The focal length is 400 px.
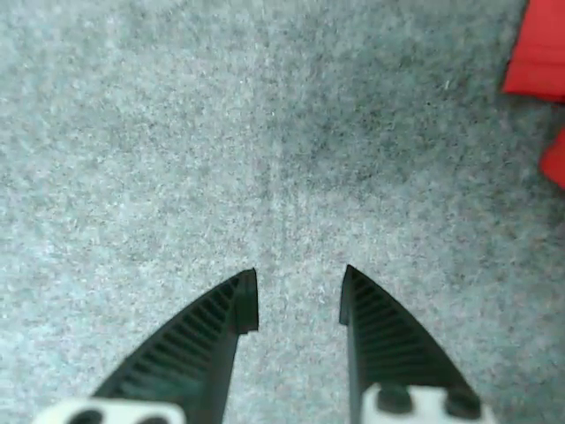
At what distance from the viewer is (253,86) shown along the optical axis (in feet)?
0.551

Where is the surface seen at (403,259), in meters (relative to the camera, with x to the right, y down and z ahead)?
(0.057, 0.022, 0.183)

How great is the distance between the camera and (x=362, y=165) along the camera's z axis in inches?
6.85

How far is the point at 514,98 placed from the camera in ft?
0.536

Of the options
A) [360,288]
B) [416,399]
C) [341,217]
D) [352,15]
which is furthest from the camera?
[341,217]

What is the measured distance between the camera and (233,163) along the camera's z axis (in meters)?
0.177

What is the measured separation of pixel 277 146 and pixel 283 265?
56 millimetres

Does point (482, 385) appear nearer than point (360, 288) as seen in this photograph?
No

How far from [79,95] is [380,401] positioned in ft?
0.554

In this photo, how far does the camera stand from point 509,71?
158 millimetres

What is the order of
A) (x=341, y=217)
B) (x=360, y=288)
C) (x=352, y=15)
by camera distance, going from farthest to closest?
(x=341, y=217), (x=352, y=15), (x=360, y=288)

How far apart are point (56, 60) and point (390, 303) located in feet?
0.546

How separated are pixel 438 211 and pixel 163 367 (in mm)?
135

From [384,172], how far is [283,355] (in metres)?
0.103

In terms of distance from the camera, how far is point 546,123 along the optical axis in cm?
16.5

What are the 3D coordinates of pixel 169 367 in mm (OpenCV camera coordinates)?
(-24, 34, 88)

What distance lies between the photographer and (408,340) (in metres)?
0.095

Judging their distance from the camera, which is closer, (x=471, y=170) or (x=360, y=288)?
(x=360, y=288)

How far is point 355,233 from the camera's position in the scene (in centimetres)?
18.2

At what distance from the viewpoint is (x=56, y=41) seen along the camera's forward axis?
6.65 inches

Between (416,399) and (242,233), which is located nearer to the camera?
(416,399)

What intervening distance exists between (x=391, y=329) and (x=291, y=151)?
0.316ft

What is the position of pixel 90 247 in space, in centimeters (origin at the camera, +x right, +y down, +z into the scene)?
(-9.2, 1.7, 19.2)
